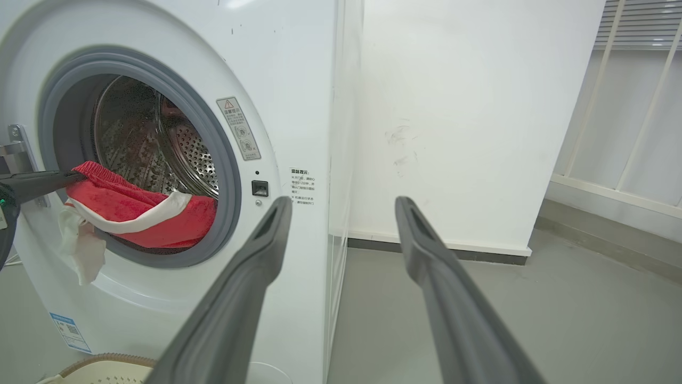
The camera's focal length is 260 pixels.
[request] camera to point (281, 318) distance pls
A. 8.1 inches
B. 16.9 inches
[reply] B
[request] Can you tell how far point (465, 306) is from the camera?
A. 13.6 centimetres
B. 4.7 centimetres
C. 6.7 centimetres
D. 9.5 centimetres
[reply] C
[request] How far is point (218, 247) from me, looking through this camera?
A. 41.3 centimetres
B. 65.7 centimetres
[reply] A
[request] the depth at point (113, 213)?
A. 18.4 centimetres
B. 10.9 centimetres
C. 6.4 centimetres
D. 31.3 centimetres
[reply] D
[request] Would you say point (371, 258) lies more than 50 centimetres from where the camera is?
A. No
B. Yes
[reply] B
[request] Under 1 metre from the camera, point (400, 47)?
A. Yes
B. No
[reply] A
